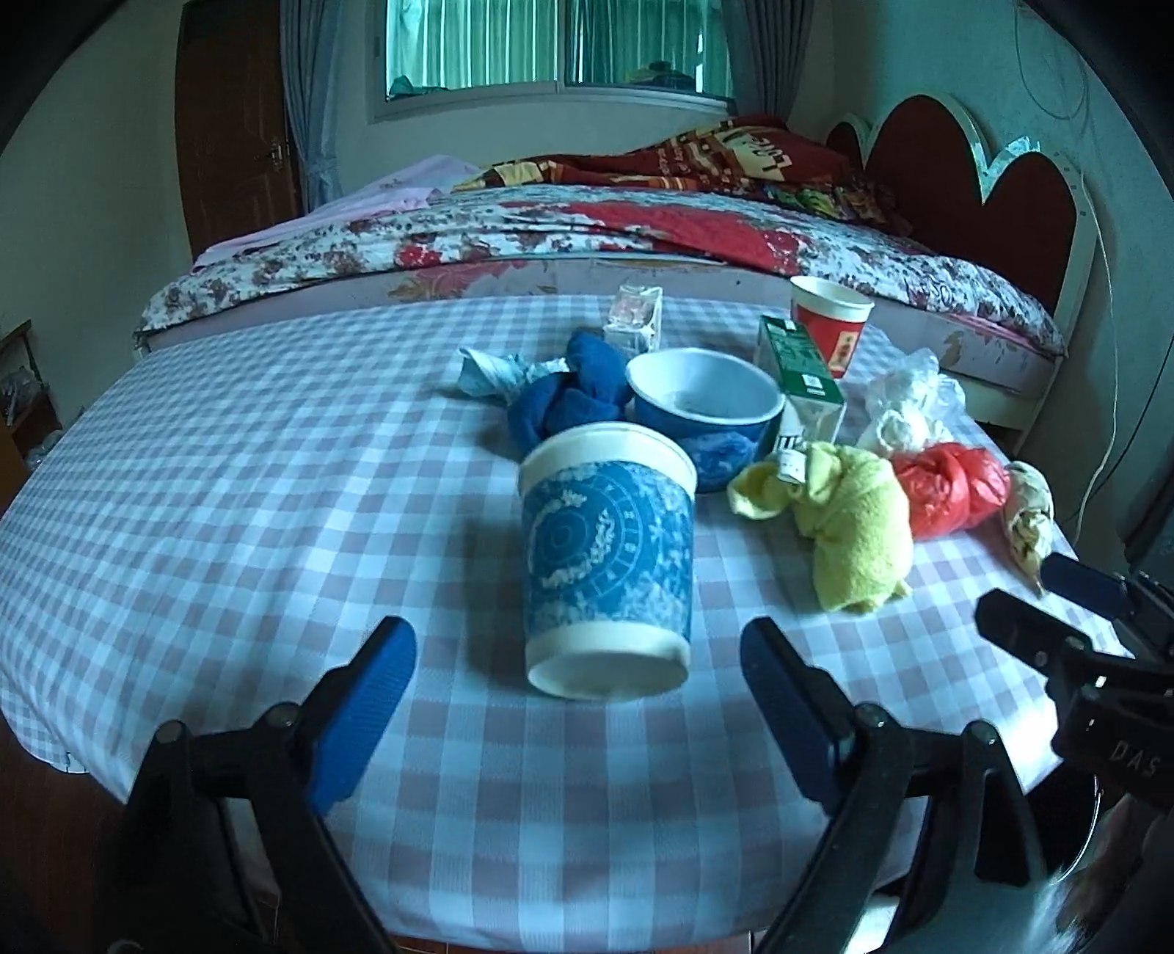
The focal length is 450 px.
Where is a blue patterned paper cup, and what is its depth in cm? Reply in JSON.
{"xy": [610, 573], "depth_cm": 13.0}
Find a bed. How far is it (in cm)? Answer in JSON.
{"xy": [661, 227], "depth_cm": 49.7}
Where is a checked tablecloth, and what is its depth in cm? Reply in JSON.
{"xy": [221, 514], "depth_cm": 22.2}
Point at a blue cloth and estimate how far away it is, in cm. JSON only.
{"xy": [573, 396], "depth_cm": 22.0}
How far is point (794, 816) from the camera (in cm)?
11.3
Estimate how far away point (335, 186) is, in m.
1.41
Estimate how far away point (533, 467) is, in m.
0.17
